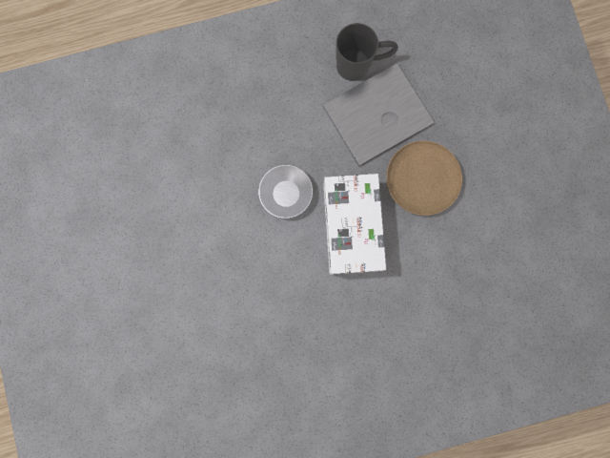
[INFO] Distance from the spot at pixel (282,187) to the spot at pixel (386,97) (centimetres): 25.3
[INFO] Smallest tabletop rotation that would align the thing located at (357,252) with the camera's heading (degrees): 1
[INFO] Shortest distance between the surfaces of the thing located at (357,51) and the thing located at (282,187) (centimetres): 19.3
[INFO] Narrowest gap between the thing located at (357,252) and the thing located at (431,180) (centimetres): 2.2
